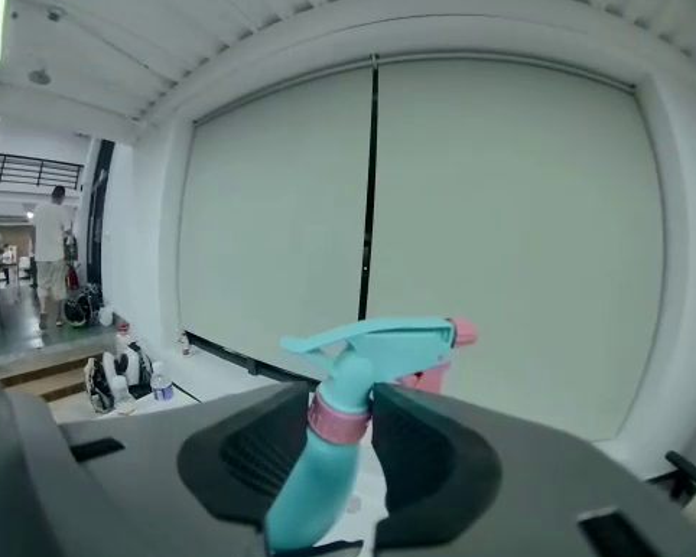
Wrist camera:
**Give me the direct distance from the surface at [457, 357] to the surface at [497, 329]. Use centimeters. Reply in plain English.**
My estimate is 24.7 cm.

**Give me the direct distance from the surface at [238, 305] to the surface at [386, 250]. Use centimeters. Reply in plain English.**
My estimate is 112.5 cm.

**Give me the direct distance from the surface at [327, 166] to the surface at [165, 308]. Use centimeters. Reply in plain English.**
My estimate is 189.7 cm.

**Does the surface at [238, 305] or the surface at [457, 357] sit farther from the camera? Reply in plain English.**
The surface at [238, 305], it's more distant.

